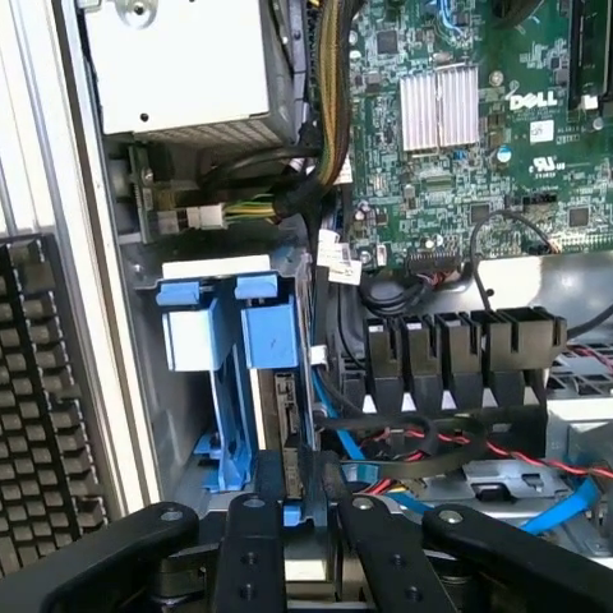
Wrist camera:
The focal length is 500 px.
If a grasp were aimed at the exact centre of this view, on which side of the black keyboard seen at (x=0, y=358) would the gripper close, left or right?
right
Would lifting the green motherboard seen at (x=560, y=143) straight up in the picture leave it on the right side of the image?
yes
